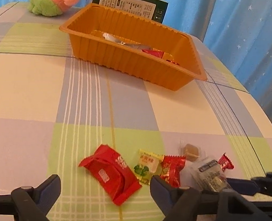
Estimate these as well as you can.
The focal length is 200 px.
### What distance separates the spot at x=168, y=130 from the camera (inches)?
11.8 inches

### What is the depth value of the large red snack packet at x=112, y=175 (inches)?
7.5 inches

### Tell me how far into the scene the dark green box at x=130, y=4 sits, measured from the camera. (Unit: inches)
18.9 inches

